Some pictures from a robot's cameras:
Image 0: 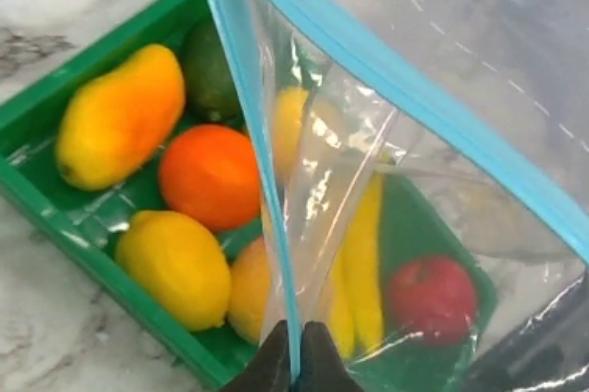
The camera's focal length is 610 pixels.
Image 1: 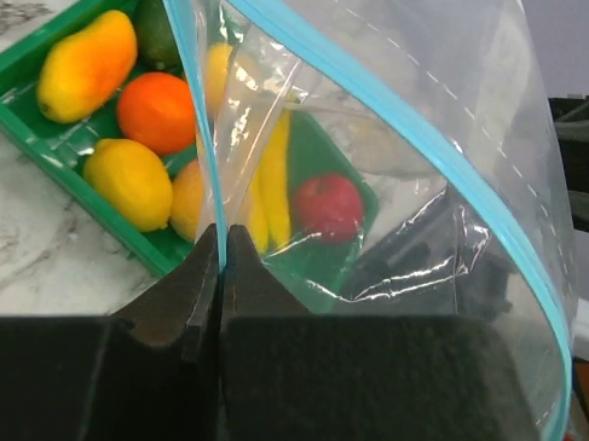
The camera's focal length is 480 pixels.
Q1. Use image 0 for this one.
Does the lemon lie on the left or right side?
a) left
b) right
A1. a

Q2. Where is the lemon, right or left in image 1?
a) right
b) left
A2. b

